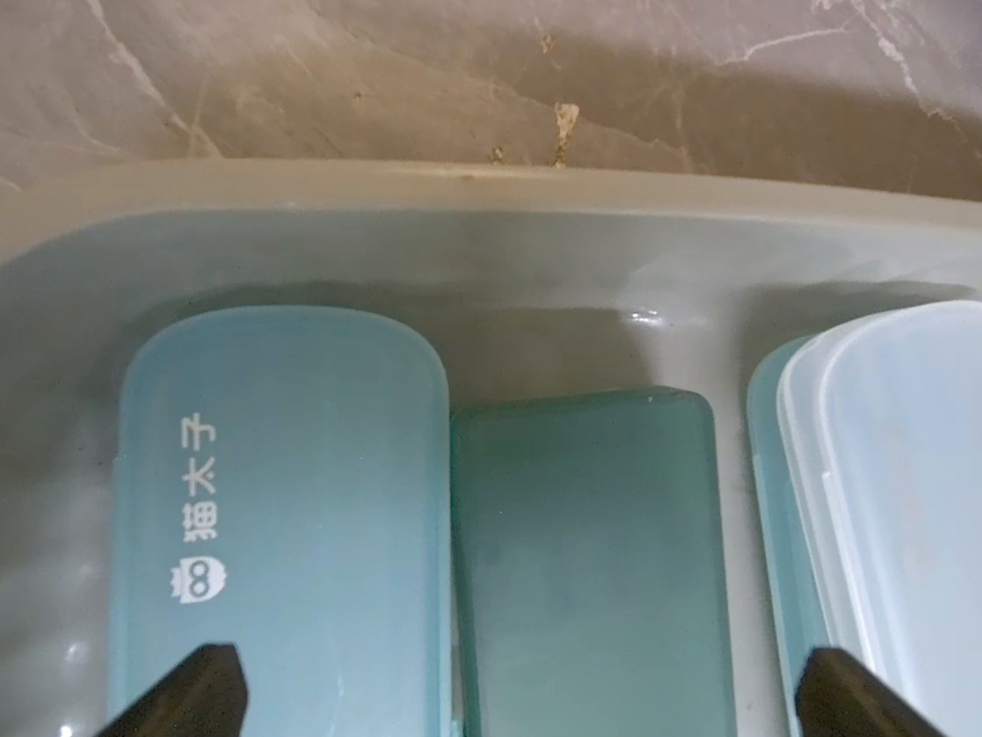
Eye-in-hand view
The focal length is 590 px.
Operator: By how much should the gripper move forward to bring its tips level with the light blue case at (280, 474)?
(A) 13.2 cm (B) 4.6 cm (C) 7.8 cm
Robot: (B) 4.6 cm
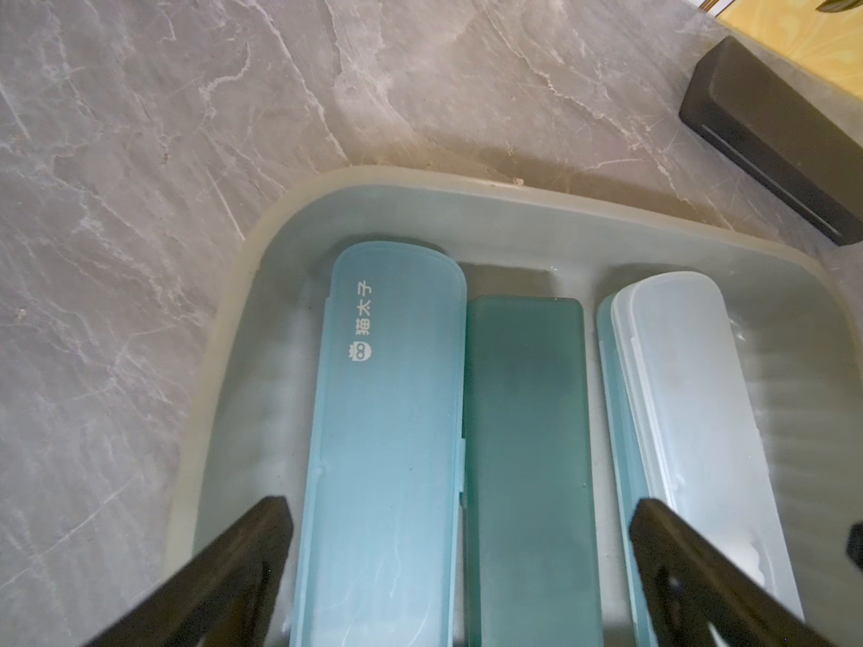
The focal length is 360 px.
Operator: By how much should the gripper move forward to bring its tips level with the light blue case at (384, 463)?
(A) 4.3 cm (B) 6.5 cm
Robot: (B) 6.5 cm
